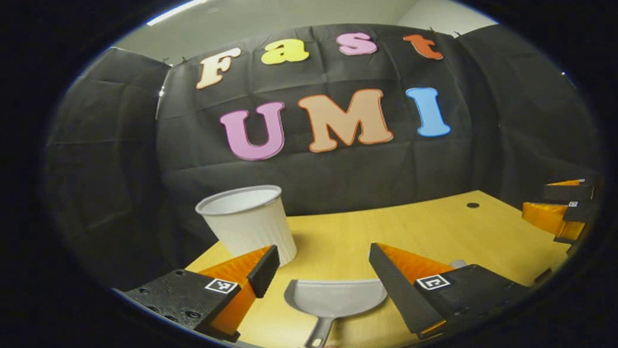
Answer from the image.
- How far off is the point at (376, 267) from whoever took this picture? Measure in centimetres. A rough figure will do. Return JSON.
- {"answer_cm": 12}
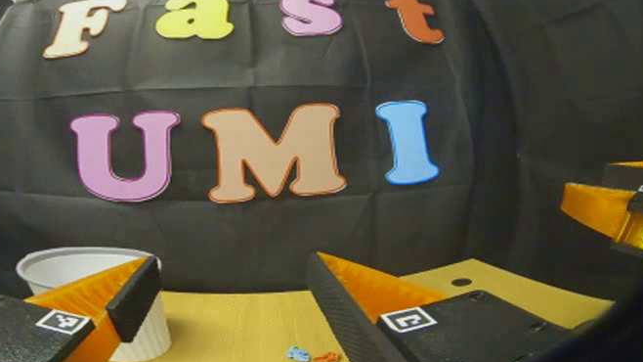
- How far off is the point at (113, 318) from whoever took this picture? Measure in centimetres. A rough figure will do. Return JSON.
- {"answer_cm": 8}
